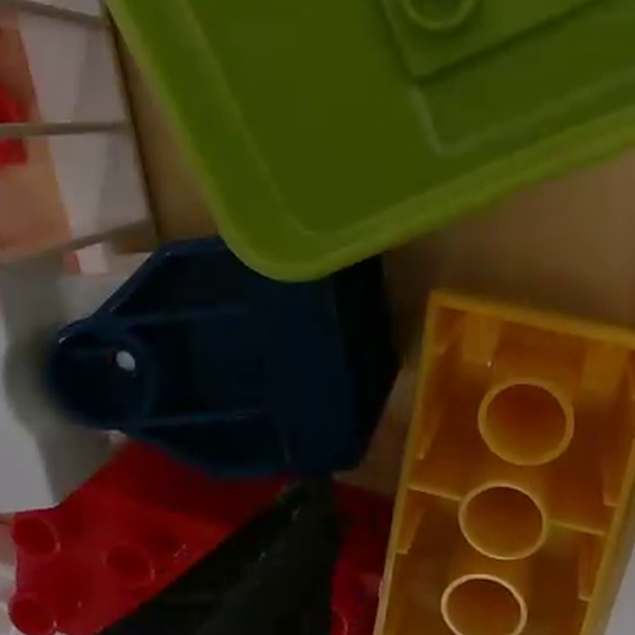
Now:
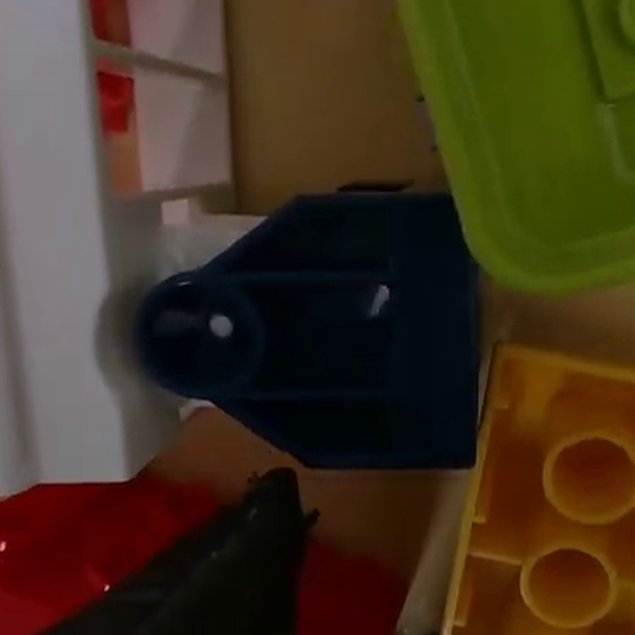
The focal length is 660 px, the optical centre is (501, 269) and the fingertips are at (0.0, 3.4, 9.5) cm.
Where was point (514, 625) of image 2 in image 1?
[457, 556]
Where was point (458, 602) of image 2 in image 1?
[401, 531]
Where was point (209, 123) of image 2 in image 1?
[121, 166]
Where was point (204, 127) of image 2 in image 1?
[117, 170]
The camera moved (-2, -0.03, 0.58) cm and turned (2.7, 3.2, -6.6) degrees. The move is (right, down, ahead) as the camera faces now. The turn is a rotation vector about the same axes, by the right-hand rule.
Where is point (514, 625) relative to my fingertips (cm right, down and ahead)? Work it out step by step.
In image 1: (457, 556)
Lens distortion: small
Without the rotation = (457, 556) rotated by (-2.7, -3.2, 6.6) degrees = (383, 586)
Disparity in x = 383 - 514 = -131 px
Pixels from centre = 383 - 501 = -118 px
Depth = (focal length · move right - pixels from centre · move ahead) / disparity = (660 · (-2) - (-118) · 0.58) / (-131) = (-1320 - (-68.44)) / (-131) = -1251.56 / (-131) = 9.6 cm
Right of the camera = (x - centre x) · depth / focal length = (514 - 501) · 9.6 / 660 = 0.2 cm
Down from the camera = (y - centre y) · depth / focal length = (625 - 269) · 9.6 / 660 = 5.2 cm
From the fingertips = (right, down, depth) - fingertips = (0.2, 5.2, 9.6) - (0.0, 3.4, 9.5) = (0.2, 1.8, 0.1) cm
Would closing now pinch that exact spot? maybe
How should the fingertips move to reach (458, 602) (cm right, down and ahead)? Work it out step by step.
In image 1: (401, 531)
Lens distortion: small
Without the rotation = (401, 531) rotated by (-2.7, -3.2, 6.6) degrees = (328, 555)
Disparity in x = 328 - 458 = -130 px
Pixels from centre = 328 - 501 = -173 px
Depth = (focal length · move right - pixels from centre · move ahead) / disparity = (660 · (-2) - (-173) · 0.58) / (-130) = (-1320 - (-100.34)) / (-130) = -1219.66 / (-130) = 9.4 cm
Right of the camera = (x - centre x) · depth / focal length = (458 - 501) · 9.4 / 660 = -0.6 cm
Down from the camera = (y - centre y) · depth / focal length = (602 - 269) · 9.4 / 660 = 4.7 cm
From the fingertips = (right, down, depth) - fingertips = (-0.6, 4.7, 9.4) - (0.0, 3.4, 9.5) = (-0.6, 1.3, -0.1) cm
Would closing now pinch that exact spot? maybe
